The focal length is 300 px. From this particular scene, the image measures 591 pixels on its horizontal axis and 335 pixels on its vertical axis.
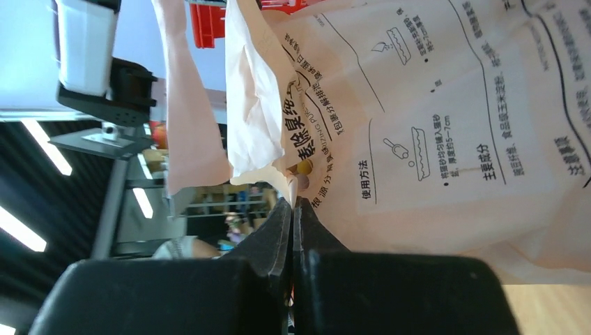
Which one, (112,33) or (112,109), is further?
(112,109)

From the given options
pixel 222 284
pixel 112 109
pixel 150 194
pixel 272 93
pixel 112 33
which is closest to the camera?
pixel 222 284

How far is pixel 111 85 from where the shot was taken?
1.571 feet

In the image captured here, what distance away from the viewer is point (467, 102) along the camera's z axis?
15.0 cm

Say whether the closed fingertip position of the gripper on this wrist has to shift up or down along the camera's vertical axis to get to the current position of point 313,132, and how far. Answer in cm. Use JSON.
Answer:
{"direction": "up", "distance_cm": 3.6}

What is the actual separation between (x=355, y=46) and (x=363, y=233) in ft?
0.345

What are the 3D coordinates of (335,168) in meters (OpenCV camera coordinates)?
(0.022, 0.001, 0.156)

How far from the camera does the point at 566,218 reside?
0.437ft

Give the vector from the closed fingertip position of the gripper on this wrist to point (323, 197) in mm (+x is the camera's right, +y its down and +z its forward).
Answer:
(21, -2, 1)

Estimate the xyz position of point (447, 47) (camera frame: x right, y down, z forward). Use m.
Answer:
(0.082, -0.062, 0.157)

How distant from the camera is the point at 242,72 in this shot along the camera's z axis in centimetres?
14.8

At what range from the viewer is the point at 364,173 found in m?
0.155

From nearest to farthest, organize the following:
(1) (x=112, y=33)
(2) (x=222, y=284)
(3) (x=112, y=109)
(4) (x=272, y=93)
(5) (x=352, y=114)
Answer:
(2) (x=222, y=284), (4) (x=272, y=93), (5) (x=352, y=114), (1) (x=112, y=33), (3) (x=112, y=109)

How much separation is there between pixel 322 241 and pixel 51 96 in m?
0.980

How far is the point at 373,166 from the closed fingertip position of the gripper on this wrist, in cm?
5.2

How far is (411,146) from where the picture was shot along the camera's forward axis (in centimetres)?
15.4

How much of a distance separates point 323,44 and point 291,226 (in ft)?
0.397

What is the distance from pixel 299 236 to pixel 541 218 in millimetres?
120

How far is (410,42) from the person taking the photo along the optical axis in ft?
0.530

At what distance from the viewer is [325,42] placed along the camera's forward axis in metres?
0.177

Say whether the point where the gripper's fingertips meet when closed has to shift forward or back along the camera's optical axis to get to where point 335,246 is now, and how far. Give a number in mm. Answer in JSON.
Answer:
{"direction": "back", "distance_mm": 65}

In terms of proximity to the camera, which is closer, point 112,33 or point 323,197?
point 323,197

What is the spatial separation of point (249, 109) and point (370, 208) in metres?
0.078

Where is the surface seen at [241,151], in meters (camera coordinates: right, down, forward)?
(-0.025, -0.007, 0.147)

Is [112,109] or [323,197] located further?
[112,109]

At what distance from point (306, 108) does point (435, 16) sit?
0.277ft

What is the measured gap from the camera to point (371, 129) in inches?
6.37
